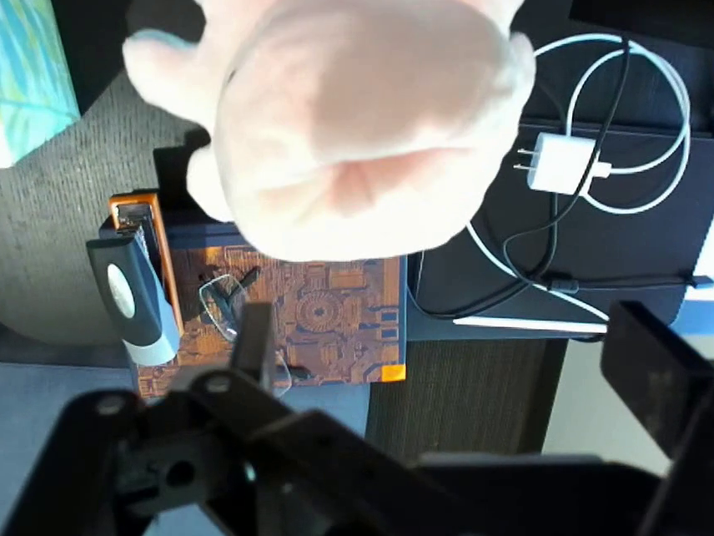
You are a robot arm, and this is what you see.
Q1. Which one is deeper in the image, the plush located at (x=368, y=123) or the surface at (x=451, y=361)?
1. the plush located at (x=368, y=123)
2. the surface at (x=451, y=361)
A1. 2.

